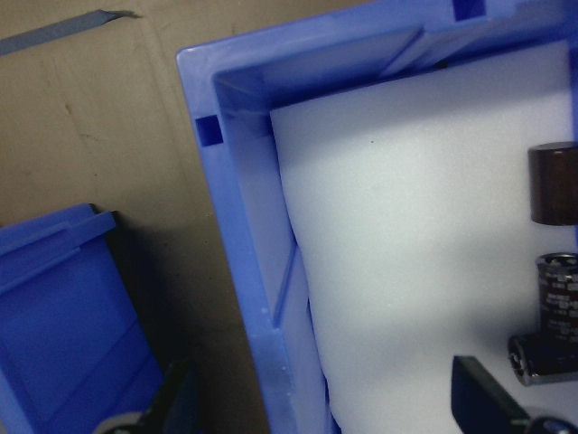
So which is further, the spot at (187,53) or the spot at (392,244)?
The spot at (392,244)
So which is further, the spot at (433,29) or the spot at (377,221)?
The spot at (377,221)
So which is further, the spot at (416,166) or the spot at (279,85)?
The spot at (416,166)
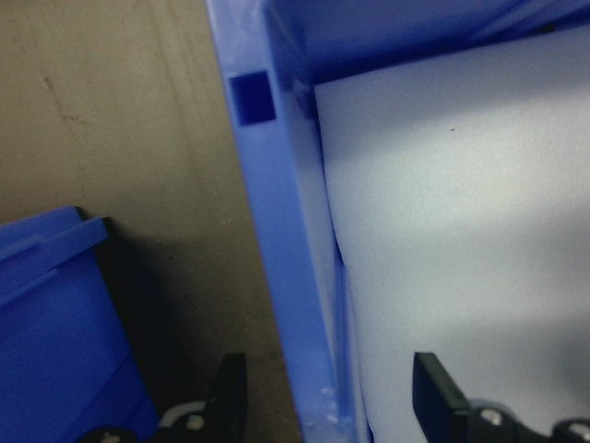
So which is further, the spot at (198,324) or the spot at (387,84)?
The spot at (198,324)
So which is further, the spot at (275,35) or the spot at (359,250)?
The spot at (359,250)
